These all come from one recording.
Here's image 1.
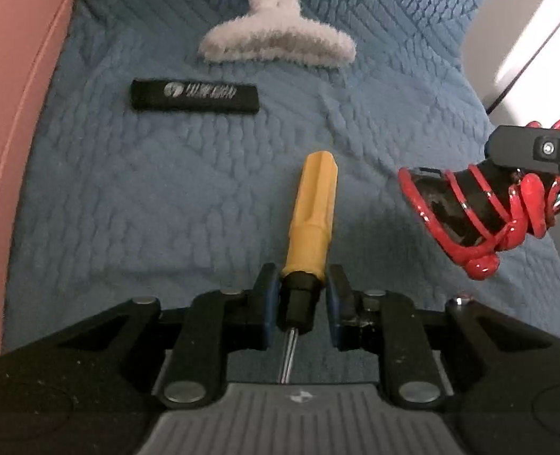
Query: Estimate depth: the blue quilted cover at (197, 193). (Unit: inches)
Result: 8.3 in
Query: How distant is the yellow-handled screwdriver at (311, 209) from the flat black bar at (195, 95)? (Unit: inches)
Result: 4.6 in
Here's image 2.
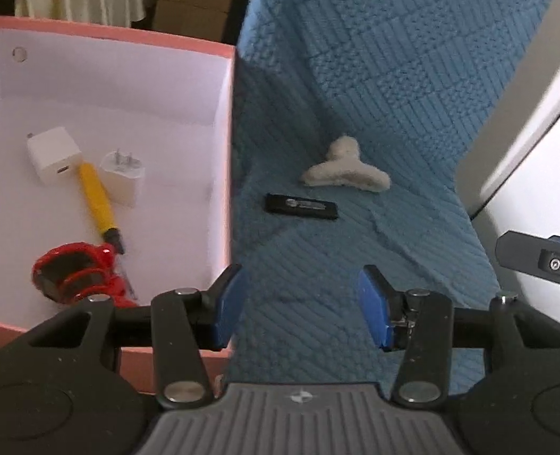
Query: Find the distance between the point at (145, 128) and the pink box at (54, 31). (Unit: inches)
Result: 6.5 in
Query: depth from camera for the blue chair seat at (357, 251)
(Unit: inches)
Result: 17.3 in
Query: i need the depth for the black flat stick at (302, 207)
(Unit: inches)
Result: 17.7 in
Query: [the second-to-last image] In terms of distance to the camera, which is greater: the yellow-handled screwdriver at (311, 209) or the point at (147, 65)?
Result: the point at (147, 65)
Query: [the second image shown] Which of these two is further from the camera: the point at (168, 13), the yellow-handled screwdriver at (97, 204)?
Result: the point at (168, 13)
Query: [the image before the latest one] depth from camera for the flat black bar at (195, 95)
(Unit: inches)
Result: 9.3 in
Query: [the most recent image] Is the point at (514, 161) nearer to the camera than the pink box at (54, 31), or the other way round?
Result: the pink box at (54, 31)
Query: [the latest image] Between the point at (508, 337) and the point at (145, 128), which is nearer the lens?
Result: the point at (508, 337)
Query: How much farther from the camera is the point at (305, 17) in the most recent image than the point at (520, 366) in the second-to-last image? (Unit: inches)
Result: 12.6 in
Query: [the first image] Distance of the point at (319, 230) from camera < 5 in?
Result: no
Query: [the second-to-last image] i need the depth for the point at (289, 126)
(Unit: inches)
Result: 9.9 in
